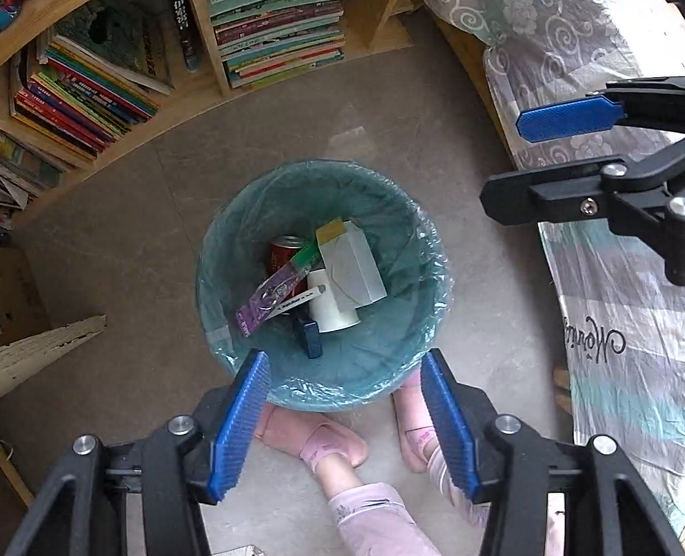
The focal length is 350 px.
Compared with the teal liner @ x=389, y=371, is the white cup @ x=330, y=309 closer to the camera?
Nope

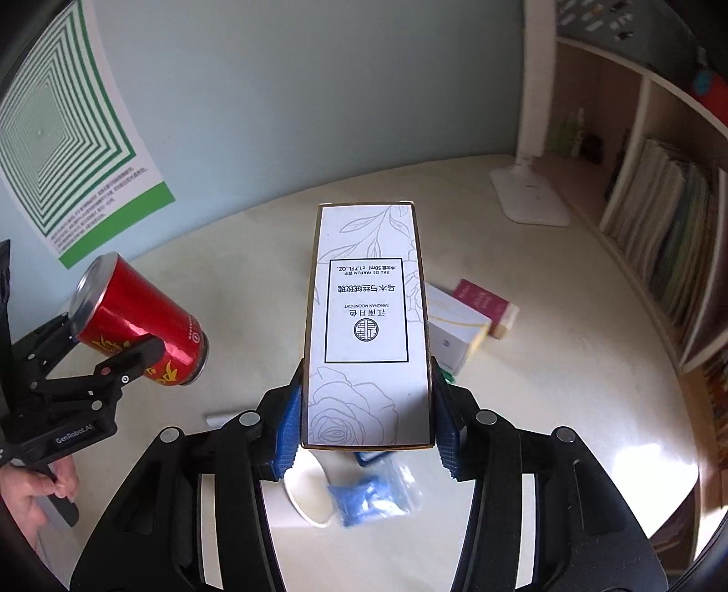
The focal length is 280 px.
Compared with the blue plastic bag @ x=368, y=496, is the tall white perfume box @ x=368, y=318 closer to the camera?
Yep

